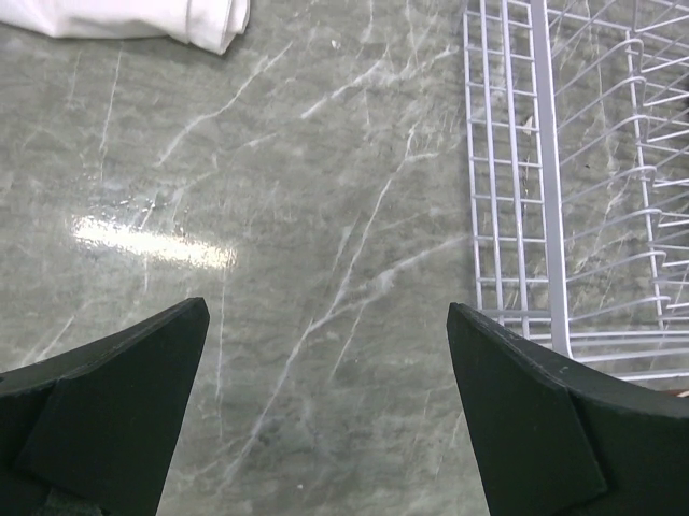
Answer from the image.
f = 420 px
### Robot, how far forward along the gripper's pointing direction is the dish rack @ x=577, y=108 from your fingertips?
The approach-axis offset between the TCP and the dish rack is 27.0 cm.

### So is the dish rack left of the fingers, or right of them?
Relative to the end effector, the dish rack falls on the right.

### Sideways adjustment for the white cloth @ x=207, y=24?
Relative to the jaws, the side-to-side position of the white cloth is 8.0 cm left.

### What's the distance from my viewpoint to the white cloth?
Along the camera's viewing axis, the white cloth is 25.5 cm out.

